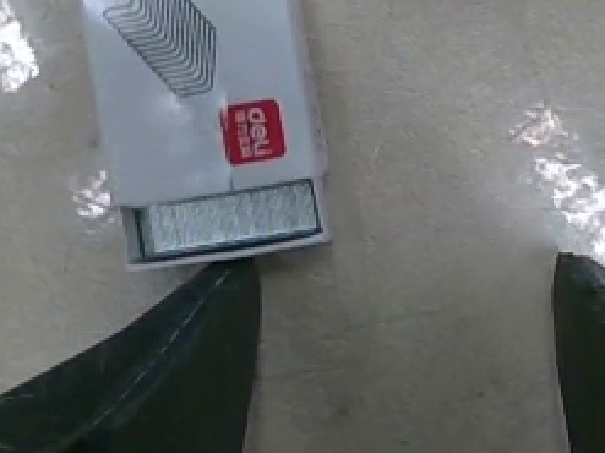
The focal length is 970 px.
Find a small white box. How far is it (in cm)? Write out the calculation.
Location: (204, 91)
Edge pixels: (90, 66), (300, 27)
Size in pixels = √((300 - 90)² + (66 - 27)²) = 214 px
True size ≈ 3.4 cm
Distance from the camera = focal length · true size / size in pixels = 970 · 3.4 / 214 = 15.4 cm
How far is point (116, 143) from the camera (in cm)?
15.2
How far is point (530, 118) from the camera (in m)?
0.155
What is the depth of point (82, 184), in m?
0.152
